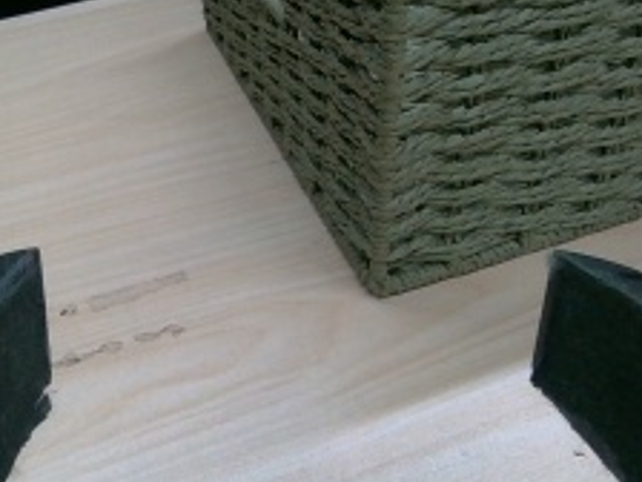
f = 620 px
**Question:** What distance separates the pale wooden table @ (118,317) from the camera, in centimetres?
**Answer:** 23.1 cm.

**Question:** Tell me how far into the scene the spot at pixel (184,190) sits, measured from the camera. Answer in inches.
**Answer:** 11.2 in.

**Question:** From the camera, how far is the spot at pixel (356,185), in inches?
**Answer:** 8.6 in.

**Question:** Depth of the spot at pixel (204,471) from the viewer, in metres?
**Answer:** 0.187 m.

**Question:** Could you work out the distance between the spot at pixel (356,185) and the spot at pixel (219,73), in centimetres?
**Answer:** 18.2 cm.

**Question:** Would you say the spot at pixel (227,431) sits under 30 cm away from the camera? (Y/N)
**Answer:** Y.

